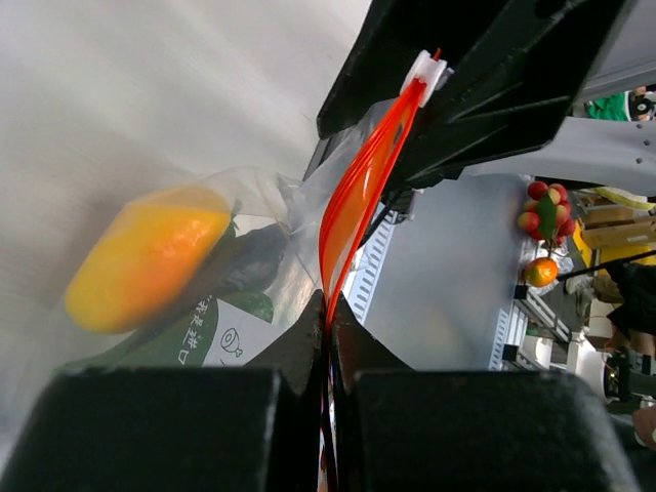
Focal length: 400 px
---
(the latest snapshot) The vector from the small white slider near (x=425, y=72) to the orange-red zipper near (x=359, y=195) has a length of 5 cm.
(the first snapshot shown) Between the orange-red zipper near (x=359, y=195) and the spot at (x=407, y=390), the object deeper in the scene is the orange-red zipper near (x=359, y=195).
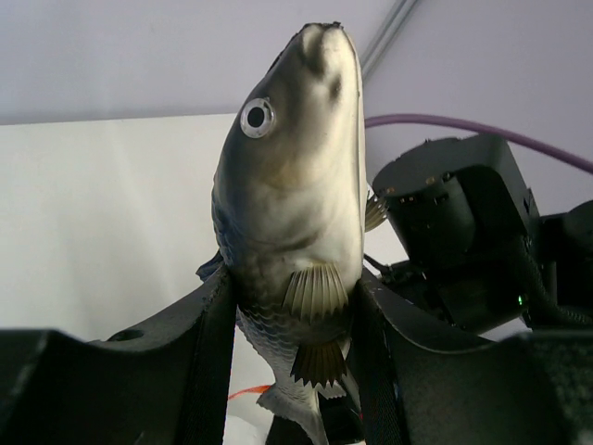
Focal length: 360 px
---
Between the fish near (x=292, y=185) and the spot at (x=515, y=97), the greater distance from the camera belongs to the spot at (x=515, y=97).
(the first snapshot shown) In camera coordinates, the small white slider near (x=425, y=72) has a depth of 14 cm.
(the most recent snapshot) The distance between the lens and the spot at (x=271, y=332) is 8 cm.
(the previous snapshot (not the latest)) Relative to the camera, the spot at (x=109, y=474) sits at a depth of 3 cm.
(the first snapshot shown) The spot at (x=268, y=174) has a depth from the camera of 41 cm.
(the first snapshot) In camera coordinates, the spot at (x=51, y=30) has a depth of 29 cm.
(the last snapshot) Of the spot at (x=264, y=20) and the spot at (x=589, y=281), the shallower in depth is the spot at (x=589, y=281).
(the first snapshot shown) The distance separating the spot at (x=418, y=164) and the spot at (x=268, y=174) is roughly 27 cm.
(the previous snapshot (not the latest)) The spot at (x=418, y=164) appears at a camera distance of 16 cm.
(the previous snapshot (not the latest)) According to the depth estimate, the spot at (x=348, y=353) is 9 cm from the camera.
